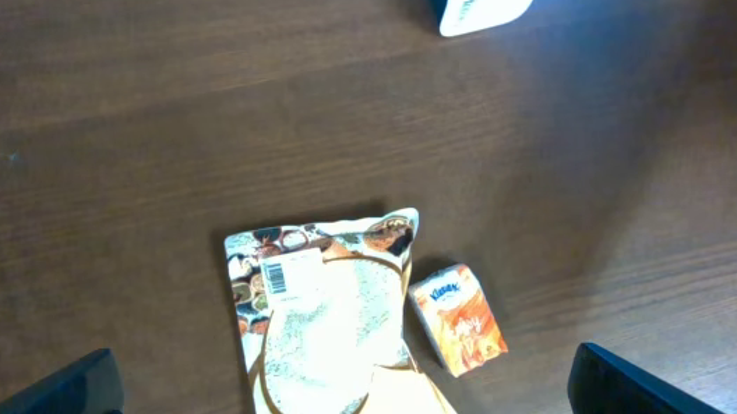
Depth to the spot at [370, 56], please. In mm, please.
412
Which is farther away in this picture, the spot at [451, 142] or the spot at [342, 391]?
spot at [451, 142]
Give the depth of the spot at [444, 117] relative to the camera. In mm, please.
412
